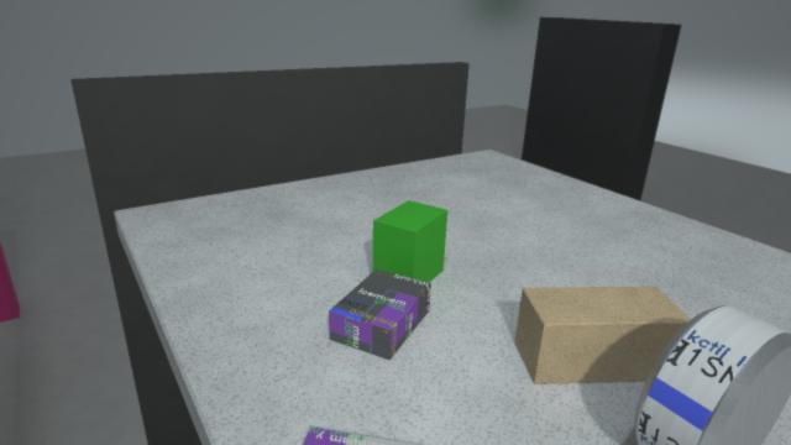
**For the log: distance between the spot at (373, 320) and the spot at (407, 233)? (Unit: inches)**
3.2

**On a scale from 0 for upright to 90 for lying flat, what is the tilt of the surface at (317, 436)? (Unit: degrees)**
90

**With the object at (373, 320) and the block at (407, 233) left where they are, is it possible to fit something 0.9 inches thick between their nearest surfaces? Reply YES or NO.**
NO

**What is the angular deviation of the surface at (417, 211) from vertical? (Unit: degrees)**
90

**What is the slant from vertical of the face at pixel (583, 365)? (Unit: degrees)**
0

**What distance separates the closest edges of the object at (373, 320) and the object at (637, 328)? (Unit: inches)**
2.6

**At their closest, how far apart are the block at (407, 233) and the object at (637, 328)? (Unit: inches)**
3.5

